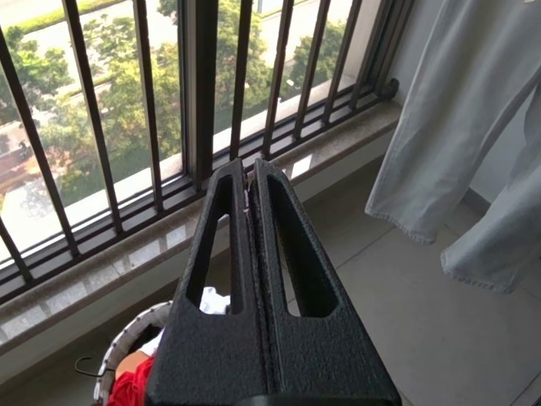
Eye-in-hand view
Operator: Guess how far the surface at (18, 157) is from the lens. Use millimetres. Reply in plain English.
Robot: From the viewpoint of this photo, the surface at (18, 157) is 923 millimetres away.
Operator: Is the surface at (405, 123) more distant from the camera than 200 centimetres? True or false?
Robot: False
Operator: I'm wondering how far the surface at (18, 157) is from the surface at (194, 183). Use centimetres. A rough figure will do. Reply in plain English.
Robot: A string stretched from the surface at (194, 183) to the surface at (18, 157) would measure 55 centimetres.
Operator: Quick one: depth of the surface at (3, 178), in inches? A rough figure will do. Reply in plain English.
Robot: From the lens, the surface at (3, 178) is about 37 inches away.
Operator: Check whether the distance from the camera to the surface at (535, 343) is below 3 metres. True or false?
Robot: True
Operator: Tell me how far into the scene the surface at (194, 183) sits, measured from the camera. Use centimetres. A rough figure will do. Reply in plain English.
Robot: In this image, the depth of the surface at (194, 183) is roughly 138 centimetres.
